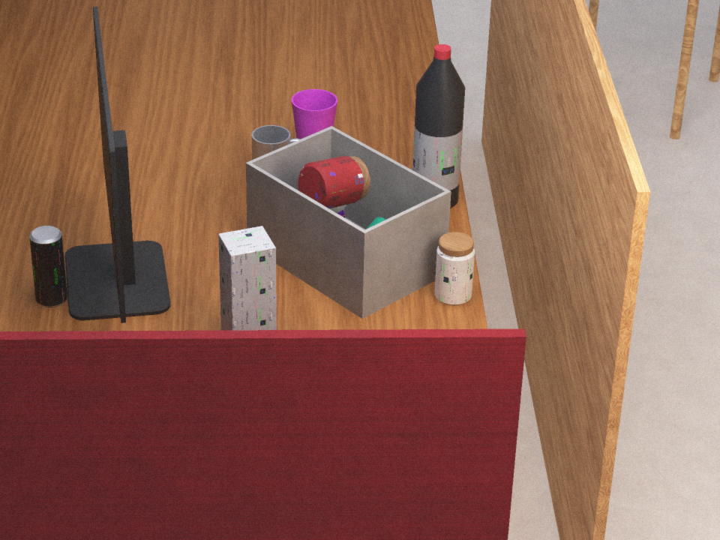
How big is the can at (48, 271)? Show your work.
Real span: about 14.1 cm
Endpoints: (44, 225), (52, 307)
Span in the image = sqrt((52 - 44)^2 + (307 - 225)^2) = 82 px
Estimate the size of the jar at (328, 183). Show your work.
Real span: about 12.4 cm
Endpoints: (298, 189), (369, 175)
Span in the image = sqrt((369 - 298)^2 + (189 - 175)^2) = 72 px
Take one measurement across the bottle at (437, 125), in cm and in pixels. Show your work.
Real span: about 8.5 cm
Endpoints: (414, 124), (462, 127)
Span in the image = sqrt((462 - 414)^2 + (127 - 124)^2) = 48 px
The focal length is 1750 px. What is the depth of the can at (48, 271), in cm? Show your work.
Depth = focal length * real span / span in the image = 1750 * 14.1 / 82 = 300.9 cm
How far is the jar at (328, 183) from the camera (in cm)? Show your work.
Depth = focal length * real span / span in the image = 1750 * 12.4 / 72 = 301.4 cm
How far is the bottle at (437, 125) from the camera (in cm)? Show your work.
Depth = focal length * real span / span in the image = 1750 * 8.5 / 48 = 309.9 cm
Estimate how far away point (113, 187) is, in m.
2.624
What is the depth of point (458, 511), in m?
2.719
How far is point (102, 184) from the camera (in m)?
3.284
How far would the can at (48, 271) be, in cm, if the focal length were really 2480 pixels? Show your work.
Depth = focal length * real span / span in the image = 2480 * 14.1 / 82 = 426.4 cm
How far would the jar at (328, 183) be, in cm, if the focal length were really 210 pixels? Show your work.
Depth = focal length * real span / span in the image = 210 * 12.4 / 72 = 36.2 cm
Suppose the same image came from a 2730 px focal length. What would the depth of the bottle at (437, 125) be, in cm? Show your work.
Depth = focal length * real span / span in the image = 2730 * 8.5 / 48 = 483.4 cm
